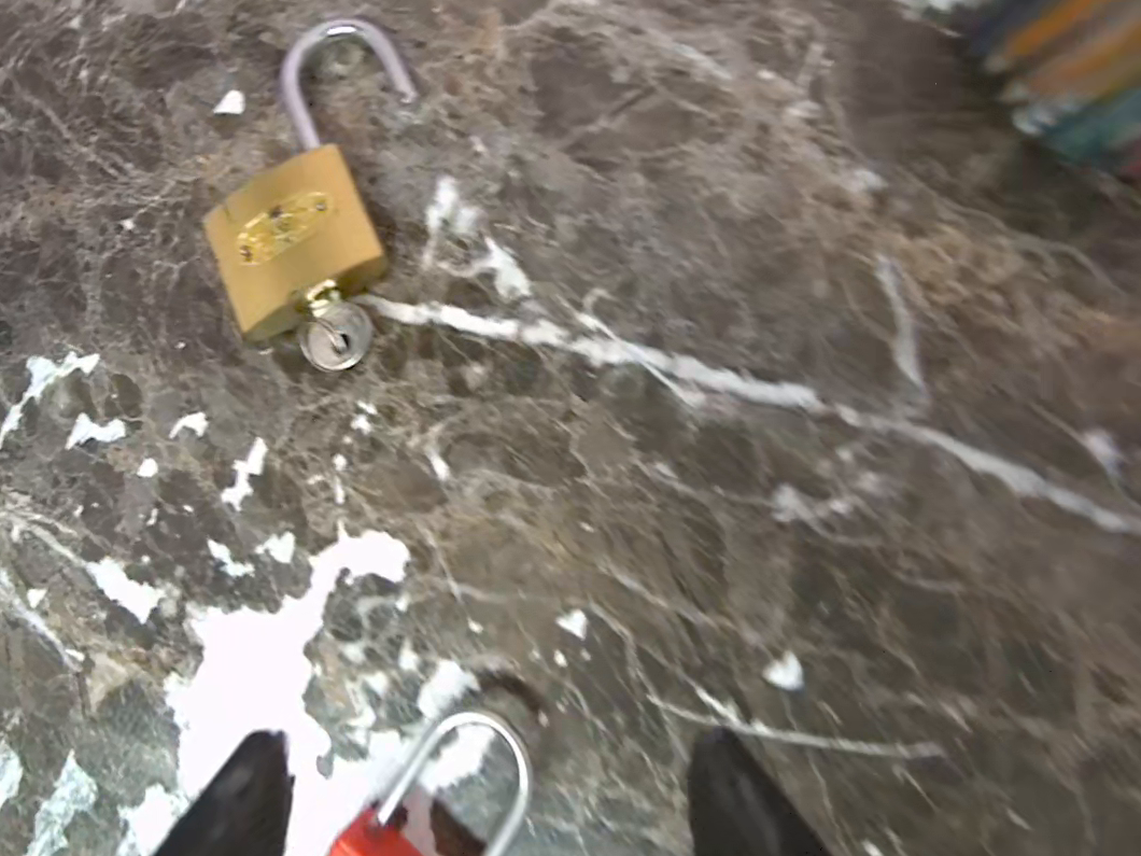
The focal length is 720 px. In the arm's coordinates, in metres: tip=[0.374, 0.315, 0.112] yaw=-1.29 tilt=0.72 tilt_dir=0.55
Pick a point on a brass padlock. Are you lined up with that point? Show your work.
Brass padlock: pixel (291, 232)
Going straight down, the gripper lands at: (565, 652)
Offset right in the image ~ -0.074 m
Offset up in the image ~ 0.110 m
Image right, in the arm's axes = (cos(yaw), sin(yaw)) = (cos(-1.29), sin(-1.29)) = (0.277, -0.961)
Image up, in the arm's axes = (-sin(yaw), cos(yaw)) = (0.961, 0.277)
Move = offset right * image right + offset up * image up = -0.074 * (0.277, -0.961) + 0.110 * (0.961, 0.277) = (0.085, 0.102) m
Target = tip + move = (0.374, 0.315) + (0.085, 0.102) = (0.459, 0.417) m
Distance to move = sqrt(0.085**2 + 0.102**2) = 0.133 m
Lined up (within 0.02 m)? 0.133 >= 0.02, so no
